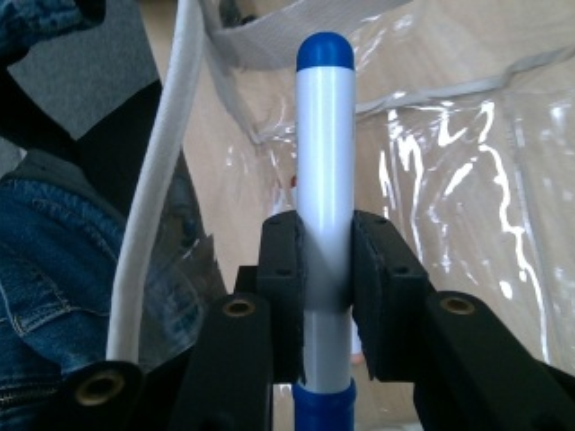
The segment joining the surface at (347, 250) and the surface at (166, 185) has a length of 53 millimetres.
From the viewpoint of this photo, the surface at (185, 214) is 363 millimetres away.
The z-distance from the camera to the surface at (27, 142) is 457 millimetres.
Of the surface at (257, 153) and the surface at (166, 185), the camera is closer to the surface at (166, 185).
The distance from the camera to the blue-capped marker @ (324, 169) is 92 millimetres.
